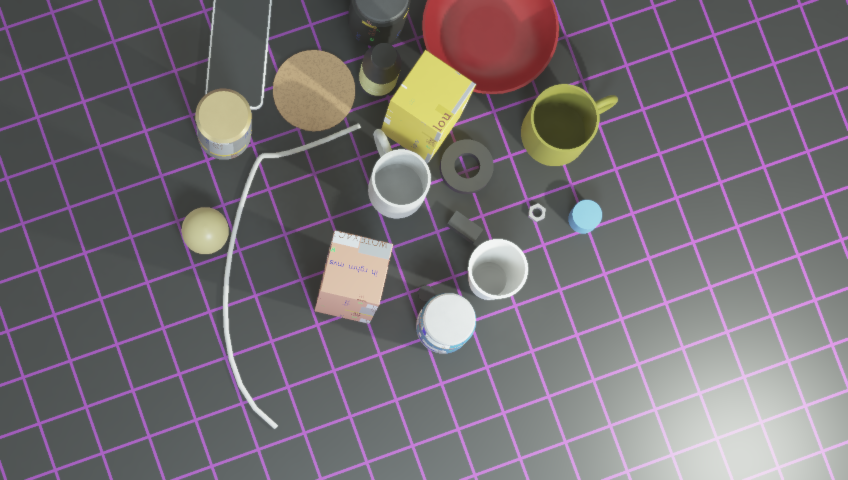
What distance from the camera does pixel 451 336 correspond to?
2801 millimetres

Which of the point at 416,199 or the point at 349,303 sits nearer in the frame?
the point at 349,303

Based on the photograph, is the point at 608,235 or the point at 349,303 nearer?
the point at 349,303

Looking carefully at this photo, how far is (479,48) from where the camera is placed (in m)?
2.945

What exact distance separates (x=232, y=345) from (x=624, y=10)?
645 mm

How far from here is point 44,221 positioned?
287.9 centimetres

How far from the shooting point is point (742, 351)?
115.06 inches

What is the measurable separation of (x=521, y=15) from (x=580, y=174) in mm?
212

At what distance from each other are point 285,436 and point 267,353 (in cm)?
10.3

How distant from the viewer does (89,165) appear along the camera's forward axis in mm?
2893

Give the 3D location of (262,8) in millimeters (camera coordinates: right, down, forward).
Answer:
(-200, -286, 2927)

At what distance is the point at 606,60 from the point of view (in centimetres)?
295.9

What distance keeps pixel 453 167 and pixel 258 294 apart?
0.285 m

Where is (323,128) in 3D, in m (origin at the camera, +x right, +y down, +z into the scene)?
(-0.124, -0.137, 2.916)

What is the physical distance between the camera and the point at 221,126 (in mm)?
2788

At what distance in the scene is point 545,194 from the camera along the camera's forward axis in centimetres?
293.0
